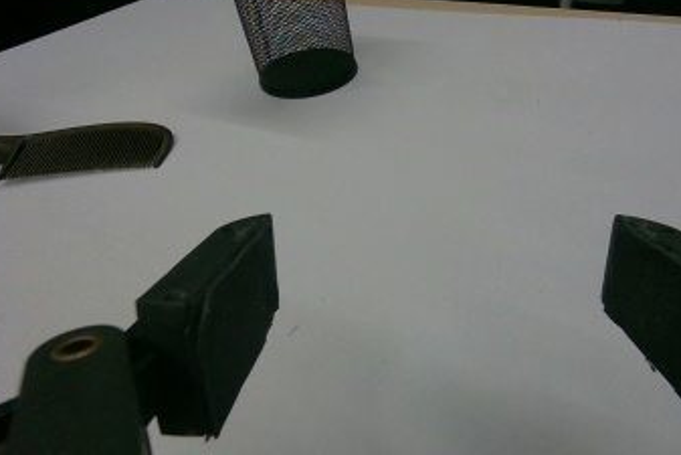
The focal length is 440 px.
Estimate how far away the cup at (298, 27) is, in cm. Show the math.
Actual size: about 7.5 cm
Edge pixels: (246, 37), (346, 19)
Size in pixels = sqrt((346 - 246)^2 + (37 - 19)^2) = 102 px
Depth = focal length * actual size / size in pixels = 440 * 7.5 / 102 = 32.4 cm
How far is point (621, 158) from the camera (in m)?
0.254
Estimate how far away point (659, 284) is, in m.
0.080
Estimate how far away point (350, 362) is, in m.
0.175
